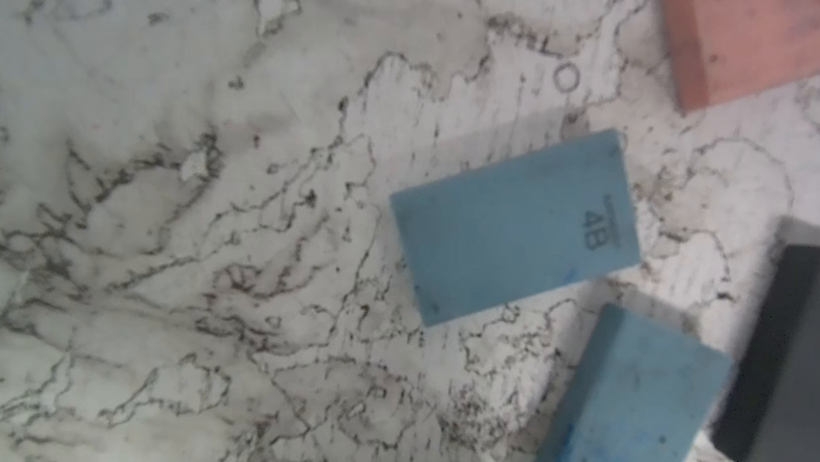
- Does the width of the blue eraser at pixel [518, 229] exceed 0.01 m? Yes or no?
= Yes.
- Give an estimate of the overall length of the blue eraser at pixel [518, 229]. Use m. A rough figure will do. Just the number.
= 0.04
